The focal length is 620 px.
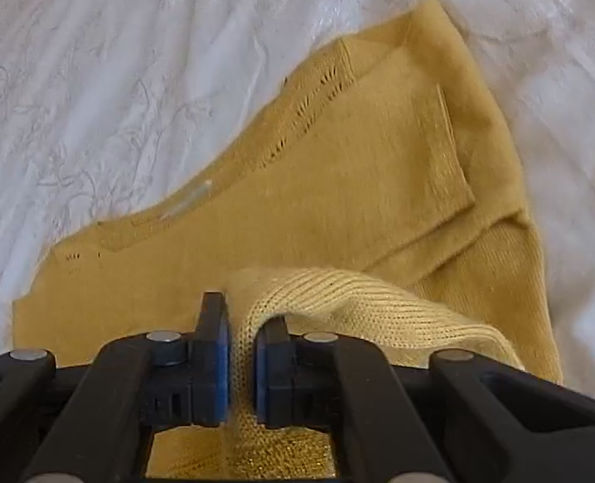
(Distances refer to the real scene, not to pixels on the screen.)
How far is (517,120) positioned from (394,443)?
0.865 feet

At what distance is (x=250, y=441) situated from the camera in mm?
126

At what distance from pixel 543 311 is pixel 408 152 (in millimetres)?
122

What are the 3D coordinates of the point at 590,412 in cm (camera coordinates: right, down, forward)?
(4.0, 2.4, 7.6)

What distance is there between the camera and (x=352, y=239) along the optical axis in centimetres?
32.9

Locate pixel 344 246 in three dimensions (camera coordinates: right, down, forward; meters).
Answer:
(0.025, 0.003, 0.331)

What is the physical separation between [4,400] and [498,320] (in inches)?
8.85

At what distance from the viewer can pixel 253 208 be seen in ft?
1.275

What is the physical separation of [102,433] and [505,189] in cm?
24.8

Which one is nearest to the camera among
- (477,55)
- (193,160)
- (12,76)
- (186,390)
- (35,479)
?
(35,479)

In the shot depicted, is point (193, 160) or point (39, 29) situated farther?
point (39, 29)

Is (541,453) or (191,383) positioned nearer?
(541,453)

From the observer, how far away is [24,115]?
76.2 centimetres

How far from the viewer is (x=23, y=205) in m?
0.642

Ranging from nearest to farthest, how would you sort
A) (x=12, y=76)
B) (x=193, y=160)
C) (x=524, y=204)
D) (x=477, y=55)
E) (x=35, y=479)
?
(x=35, y=479) → (x=524, y=204) → (x=477, y=55) → (x=193, y=160) → (x=12, y=76)

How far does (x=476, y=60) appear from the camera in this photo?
32.5 centimetres

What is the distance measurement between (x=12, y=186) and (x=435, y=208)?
0.560 meters

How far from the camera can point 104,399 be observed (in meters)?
0.078

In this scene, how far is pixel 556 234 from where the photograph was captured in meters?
0.263

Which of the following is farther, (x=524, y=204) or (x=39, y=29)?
(x=39, y=29)

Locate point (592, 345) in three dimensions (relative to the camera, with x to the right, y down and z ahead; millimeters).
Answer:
(119, 45, 228)

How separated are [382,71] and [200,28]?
0.246 m

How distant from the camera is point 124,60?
63.4 cm
